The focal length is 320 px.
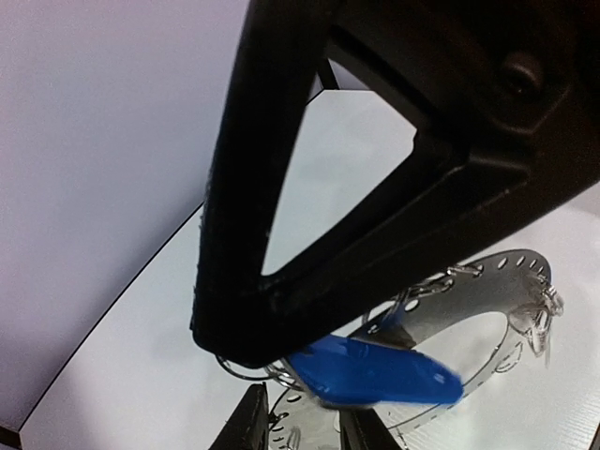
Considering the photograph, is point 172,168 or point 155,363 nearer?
point 155,363

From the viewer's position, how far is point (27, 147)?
392mm

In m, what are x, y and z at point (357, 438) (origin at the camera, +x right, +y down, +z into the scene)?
(0.016, 0.051, 0.065)

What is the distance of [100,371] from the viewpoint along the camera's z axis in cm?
45.2

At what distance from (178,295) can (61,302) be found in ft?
0.864

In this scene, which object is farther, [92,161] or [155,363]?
[92,161]

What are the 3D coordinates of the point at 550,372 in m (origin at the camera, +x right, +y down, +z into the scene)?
(0.249, 0.141, 0.218)

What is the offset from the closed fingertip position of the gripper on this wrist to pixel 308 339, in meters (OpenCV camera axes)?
(0.001, -0.032, -0.033)

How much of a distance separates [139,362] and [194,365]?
0.380 ft

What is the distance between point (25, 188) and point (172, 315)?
334mm

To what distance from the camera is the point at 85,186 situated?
0.486 meters

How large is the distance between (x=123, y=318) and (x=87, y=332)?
0.134 meters

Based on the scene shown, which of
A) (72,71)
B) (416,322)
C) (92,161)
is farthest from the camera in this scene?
(92,161)

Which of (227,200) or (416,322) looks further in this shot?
(416,322)

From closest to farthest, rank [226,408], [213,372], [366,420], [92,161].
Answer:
[366,420], [226,408], [213,372], [92,161]

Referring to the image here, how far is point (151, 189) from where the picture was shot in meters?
0.581

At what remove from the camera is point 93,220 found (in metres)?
0.514

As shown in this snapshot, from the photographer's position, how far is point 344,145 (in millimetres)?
576

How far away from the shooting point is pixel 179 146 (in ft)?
1.957

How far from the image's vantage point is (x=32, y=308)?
0.456m

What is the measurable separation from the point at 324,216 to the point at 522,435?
1.261 feet

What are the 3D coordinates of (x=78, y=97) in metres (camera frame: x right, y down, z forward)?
(-0.359, -0.217, 0.428)

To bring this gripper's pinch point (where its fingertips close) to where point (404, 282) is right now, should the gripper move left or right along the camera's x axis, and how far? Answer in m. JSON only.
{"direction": "right", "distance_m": 0.017}

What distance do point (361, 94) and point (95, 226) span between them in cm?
62.6

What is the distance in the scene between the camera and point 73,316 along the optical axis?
0.523 metres

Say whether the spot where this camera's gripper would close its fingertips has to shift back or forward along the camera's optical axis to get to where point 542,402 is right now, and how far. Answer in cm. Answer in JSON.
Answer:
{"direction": "forward", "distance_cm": 11.3}

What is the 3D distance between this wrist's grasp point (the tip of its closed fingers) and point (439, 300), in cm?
5.6
